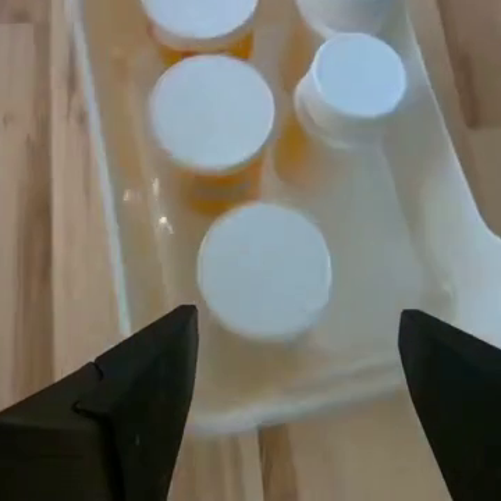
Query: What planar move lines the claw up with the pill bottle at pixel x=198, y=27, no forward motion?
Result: 0.036 m to the left, then 0.078 m up
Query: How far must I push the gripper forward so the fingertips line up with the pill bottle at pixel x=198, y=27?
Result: approximately 0.091 m
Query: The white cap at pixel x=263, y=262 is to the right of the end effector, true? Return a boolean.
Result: false
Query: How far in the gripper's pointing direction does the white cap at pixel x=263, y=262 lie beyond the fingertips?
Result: approximately 0.049 m
